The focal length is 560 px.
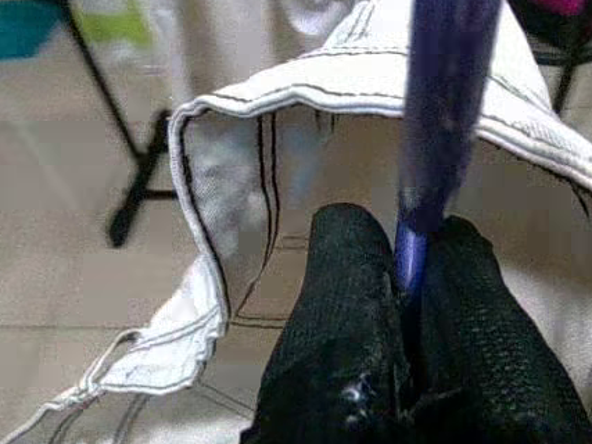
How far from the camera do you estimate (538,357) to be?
6.1 cm

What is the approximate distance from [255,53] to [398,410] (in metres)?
0.81

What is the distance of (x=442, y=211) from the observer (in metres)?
0.08

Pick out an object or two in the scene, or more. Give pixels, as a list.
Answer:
- thin purple plastic hanger (449, 49)

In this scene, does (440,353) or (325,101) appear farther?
(325,101)

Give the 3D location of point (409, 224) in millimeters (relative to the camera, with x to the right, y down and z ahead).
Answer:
(16, 0, 80)

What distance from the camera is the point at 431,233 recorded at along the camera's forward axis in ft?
0.26

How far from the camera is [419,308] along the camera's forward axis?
0.08 metres

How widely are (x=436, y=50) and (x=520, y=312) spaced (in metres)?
0.03

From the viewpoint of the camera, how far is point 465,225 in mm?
82

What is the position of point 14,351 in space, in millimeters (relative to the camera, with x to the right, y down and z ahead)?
(-453, 208, 971)

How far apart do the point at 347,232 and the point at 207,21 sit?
2.665 feet

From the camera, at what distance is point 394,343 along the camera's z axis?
0.211 ft

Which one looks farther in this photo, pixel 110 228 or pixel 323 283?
pixel 110 228

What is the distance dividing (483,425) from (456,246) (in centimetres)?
2.6

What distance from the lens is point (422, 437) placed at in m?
0.06

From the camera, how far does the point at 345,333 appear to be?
0.06 metres

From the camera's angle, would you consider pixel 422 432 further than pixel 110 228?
No
